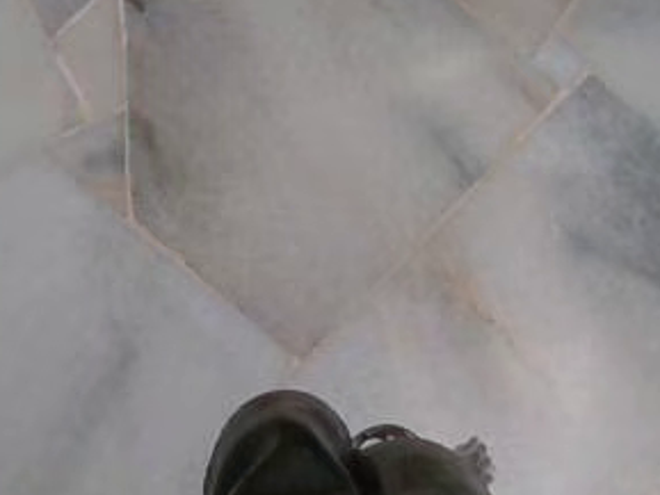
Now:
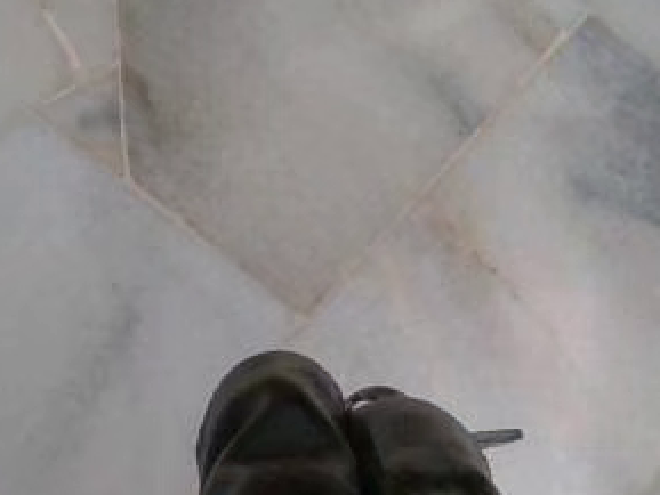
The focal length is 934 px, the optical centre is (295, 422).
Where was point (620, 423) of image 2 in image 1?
[612, 475]
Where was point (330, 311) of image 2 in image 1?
[326, 355]
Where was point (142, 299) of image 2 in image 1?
[140, 338]
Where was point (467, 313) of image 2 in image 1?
[462, 361]
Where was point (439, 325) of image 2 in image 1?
[435, 372]
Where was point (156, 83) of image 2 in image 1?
[162, 126]
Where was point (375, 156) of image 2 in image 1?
[376, 204]
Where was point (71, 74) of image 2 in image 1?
[79, 115]
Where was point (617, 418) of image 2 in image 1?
[610, 471]
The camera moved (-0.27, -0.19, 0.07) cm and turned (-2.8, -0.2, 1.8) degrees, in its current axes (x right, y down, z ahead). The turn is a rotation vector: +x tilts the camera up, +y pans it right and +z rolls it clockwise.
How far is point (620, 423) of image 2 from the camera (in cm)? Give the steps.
In image 1: (612, 475)
Lens distortion: small
Without the rotation = (612, 475) rotated by (2.8, 0.2, -1.8) degrees = (616, 419)
Parallax in x = 616 − 620 = -4 px, too small to triangulate
Depth ≈ 68.8 cm
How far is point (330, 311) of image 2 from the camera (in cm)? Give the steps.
In image 1: (326, 355)
Lens distortion: small
Without the rotation = (326, 355) rotated by (2.8, 0.2, -1.8) degrees = (327, 308)
Parallax in x = 327 − 330 = -3 px, too small to triangulate
Depth ≈ 67.8 cm
